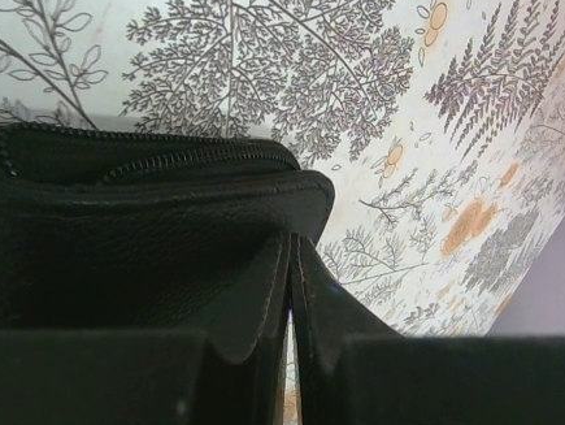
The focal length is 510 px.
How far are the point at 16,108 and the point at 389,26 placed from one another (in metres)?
0.118

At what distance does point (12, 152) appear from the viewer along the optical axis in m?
0.094

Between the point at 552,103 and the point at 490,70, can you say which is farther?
the point at 552,103

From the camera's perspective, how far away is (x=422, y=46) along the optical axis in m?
0.187

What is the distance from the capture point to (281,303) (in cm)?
9.6

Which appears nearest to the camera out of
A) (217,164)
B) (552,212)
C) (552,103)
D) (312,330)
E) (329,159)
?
(312,330)

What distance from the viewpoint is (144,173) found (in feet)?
0.382

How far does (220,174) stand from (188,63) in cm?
3.0

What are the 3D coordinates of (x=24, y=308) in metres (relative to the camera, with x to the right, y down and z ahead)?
(-0.054, 0.020, 0.108)

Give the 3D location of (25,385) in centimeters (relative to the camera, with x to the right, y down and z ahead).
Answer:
(-1.6, 1.1, 3.3)

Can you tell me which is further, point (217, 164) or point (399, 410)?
point (217, 164)

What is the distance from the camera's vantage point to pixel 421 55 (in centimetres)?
18.9

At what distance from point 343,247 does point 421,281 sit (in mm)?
137

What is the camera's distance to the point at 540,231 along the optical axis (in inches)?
22.66

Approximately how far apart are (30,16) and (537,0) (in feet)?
0.760

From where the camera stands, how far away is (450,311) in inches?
17.90

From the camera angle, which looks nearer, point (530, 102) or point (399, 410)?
point (399, 410)

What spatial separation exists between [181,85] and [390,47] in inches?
3.32

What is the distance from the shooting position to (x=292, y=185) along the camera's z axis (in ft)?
0.494

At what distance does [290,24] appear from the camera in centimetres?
13.4

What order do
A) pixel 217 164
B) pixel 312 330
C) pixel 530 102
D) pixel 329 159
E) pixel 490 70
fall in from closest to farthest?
pixel 312 330 < pixel 217 164 < pixel 329 159 < pixel 490 70 < pixel 530 102

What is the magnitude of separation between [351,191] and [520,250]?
0.407 meters

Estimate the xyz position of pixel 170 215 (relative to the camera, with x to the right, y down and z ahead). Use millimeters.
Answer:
(-26, 0, 121)
